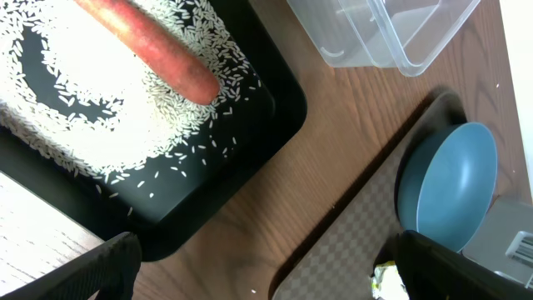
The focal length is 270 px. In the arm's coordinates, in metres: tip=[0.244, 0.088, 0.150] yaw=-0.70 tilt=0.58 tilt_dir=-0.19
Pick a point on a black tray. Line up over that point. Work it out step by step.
Black tray: at (167, 217)
Spot straight below the gripper: (175, 159)
Offset right in the image ≈ -0.009 m
Offset up in the image ≈ -0.051 m
Image right, in the arm's axes = (cos(yaw), sin(yaw)) = (cos(-0.70), sin(-0.70)) = (0.765, -0.644)
Image up, in the arm's axes = (-sin(yaw), cos(yaw)) = (0.644, 0.765)
Move = offset right · image right + offset up · image up = -0.009 · (0.765, -0.644) + (-0.051) · (0.644, 0.765) = (-0.040, -0.033) m
Goal = tip + move = (0.244, 0.088) + (-0.040, -0.033) = (0.204, 0.055) m
Distance to move = √((-0.040)² + (-0.033)²) = 0.052 m
Already lined up (within 0.02 m)? 0.052 ≥ 0.02, so no
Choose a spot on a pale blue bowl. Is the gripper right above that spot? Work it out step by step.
Pale blue bowl: at (448, 176)
Spot straight below the gripper: (175, 159)
Offset right in the image ≈ 0.412 m
Offset up in the image ≈ -0.066 m
Image right, in the arm's axes = (cos(yaw), sin(yaw)) = (cos(-0.70), sin(-0.70)) = (0.765, -0.644)
Image up, in the arm's axes = (-sin(yaw), cos(yaw)) = (0.644, 0.765)
Move = offset right · image right + offset up · image up = 0.412 · (0.765, -0.644) + (-0.066) · (0.644, 0.765) = (0.273, -0.316) m
Goal = tip + move = (0.244, 0.088) + (0.273, -0.316) = (0.517, -0.228) m
Distance to move = √(0.273² + (-0.316)²) = 0.418 m
Lined up (within 0.02 m)? 0.418 ≥ 0.02, so no
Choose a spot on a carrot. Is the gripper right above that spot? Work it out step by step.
Carrot: at (145, 37)
Spot straight below the gripper: (175, 159)
Offset right in the image ≈ -0.021 m
Offset up in the image ≈ 0.091 m
Image right, in the arm's axes = (cos(yaw), sin(yaw)) = (cos(-0.70), sin(-0.70)) = (0.765, -0.644)
Image up, in the arm's axes = (-sin(yaw), cos(yaw)) = (0.644, 0.765)
Move = offset right · image right + offset up · image up = -0.021 · (0.765, -0.644) + 0.091 · (0.644, 0.765) = (0.043, 0.083) m
Goal = tip + move = (0.244, 0.088) + (0.043, 0.083) = (0.287, 0.171) m
Distance to move = √(0.043² + 0.083²) = 0.093 m
Lined up (within 0.02 m)? 0.093 ≥ 0.02, so no
